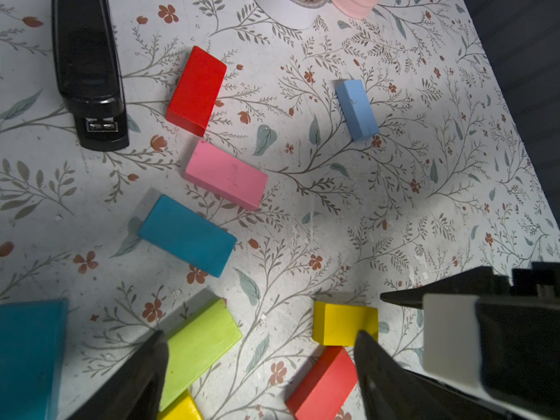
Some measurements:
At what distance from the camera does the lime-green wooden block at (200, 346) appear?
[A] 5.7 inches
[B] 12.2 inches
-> A
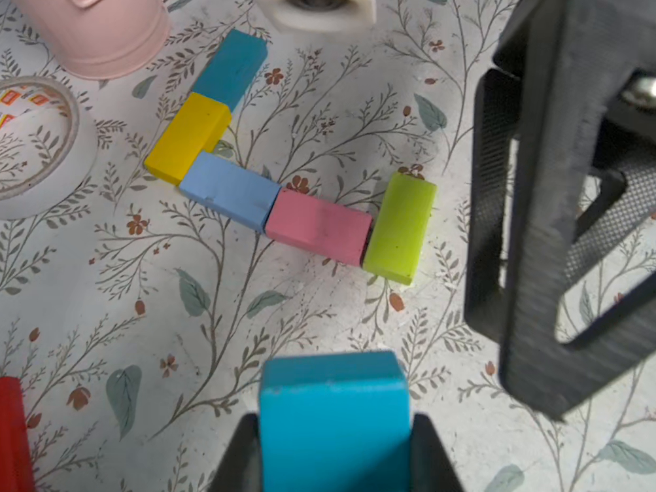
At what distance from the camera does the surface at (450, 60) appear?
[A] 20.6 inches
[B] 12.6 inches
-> B
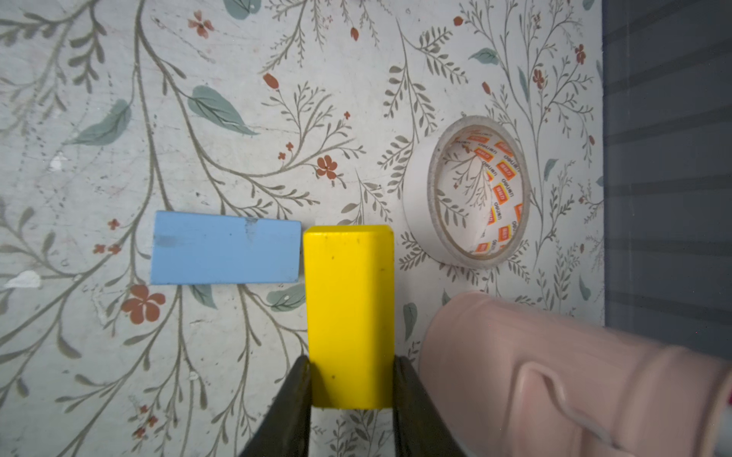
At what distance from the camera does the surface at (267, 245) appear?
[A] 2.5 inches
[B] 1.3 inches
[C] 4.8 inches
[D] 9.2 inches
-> C
